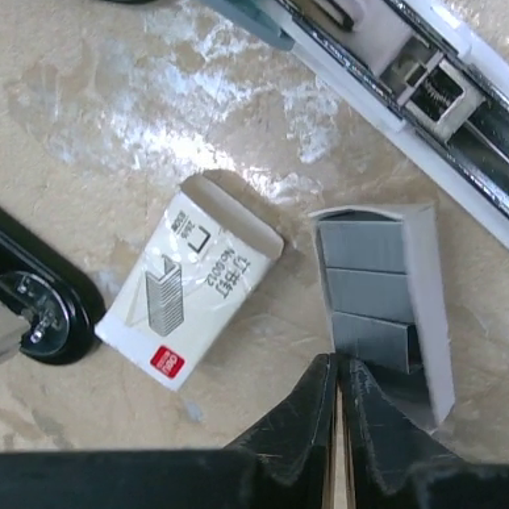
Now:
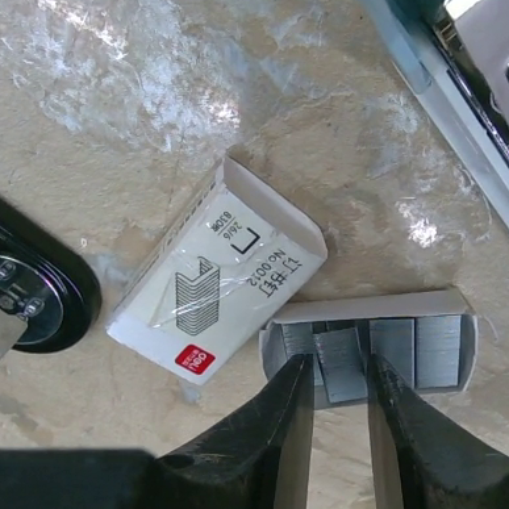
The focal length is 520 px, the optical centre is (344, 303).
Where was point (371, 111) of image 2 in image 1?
[293, 100]
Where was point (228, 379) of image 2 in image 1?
[222, 393]
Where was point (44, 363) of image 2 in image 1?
[71, 382]
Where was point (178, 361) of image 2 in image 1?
[153, 362]
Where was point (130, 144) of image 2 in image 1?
[110, 167]
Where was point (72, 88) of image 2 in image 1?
[65, 128]
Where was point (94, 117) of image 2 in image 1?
[82, 149]
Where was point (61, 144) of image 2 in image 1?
[62, 175]
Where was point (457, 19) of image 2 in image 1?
out of view
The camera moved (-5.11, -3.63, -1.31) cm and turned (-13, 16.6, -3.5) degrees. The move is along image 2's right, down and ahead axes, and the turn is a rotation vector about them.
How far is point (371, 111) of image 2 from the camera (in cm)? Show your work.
Same point in image 1: (293, 100)
Lens distortion: small
Corrected for the turn = (293, 100) rotated by (13, -16.6, 3.5) degrees = (133, -85)
Parallax in x = 133 - 371 = -238 px
Pixels from centre = 133 - 344 = -211 px
Depth = (focal length · move right - pixels from centre · move ahead) / parallax = (520 · (-5.11) - (-211) · (-1.31)) / (-238) = (-2657.2 - 276.41) / (-238) = -2933.61 / (-238) = 12.3 cm
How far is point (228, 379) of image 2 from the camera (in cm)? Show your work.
Same point in image 1: (222, 393)
Lens distortion: small
Corrected for the turn = (222, 393) rotated by (13, -16.6, 3.5) degrees = (46, 264)
Parallax in x = 46 - 228 = -182 px
Pixels from centre = 46 - 344 = -298 px
Depth = (focal length · move right - pixels from centre · move ahead) / parallax = (520 · (-5.11) - (-298) · (-1.31)) / (-182) = (-2657.2 - 390.38) / (-182) = -3047.58 / (-182) = 16.7 cm
